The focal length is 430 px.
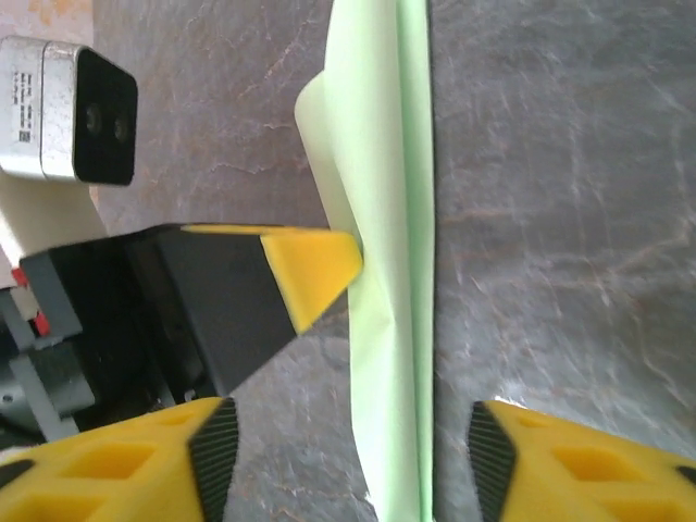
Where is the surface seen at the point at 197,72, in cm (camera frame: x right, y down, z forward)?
(-9.8, -11.7, 26.7)

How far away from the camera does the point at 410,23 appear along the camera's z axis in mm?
139

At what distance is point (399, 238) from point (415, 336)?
0.035 meters

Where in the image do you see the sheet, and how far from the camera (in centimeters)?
(386, 196), 14.5 centimeters

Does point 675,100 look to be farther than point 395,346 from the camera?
No

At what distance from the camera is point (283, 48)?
19.7cm

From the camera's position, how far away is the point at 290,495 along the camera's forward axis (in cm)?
22.2

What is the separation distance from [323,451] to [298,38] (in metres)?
0.189

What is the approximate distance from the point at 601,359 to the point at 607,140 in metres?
0.054

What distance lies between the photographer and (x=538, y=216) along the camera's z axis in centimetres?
11.6

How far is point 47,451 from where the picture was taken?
0.067 metres

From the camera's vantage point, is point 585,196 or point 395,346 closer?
point 585,196

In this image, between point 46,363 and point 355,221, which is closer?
point 46,363

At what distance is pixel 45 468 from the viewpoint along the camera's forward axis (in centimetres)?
6.3

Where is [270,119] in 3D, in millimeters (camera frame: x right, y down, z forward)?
(-41, -68, 209)

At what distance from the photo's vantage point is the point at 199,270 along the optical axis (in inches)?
5.36

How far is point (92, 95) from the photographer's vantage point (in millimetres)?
137
